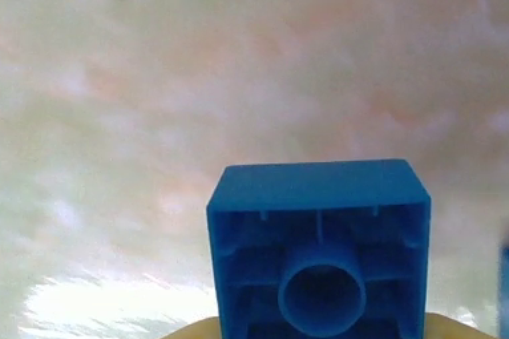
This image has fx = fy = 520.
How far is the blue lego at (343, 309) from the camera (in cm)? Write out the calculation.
True span ~ 3.0 cm
Edges: (219, 309), (424, 309)
Span in pixels = 424 - 219 = 205 px
Distance from the camera = focal length * true span / span in pixels = 520 * 3.0 / 205 = 7.6 cm
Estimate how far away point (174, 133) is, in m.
0.148
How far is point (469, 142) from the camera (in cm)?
14.4
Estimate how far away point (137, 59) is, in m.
0.145
